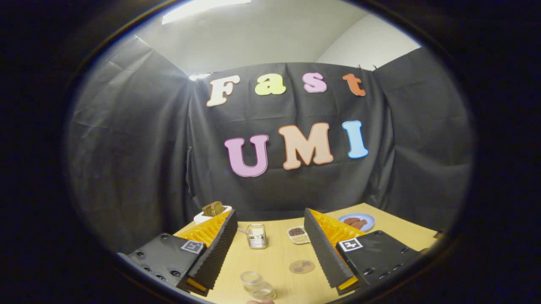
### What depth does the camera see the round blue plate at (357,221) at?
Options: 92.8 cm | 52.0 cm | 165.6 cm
52.0 cm

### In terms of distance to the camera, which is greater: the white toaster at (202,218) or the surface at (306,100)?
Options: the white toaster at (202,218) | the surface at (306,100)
the surface at (306,100)

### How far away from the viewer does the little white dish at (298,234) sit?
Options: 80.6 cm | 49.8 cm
49.8 cm

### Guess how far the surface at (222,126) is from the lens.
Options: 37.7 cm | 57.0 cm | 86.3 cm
86.3 cm

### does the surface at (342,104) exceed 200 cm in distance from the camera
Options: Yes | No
No

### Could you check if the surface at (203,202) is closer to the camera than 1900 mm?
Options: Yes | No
Yes

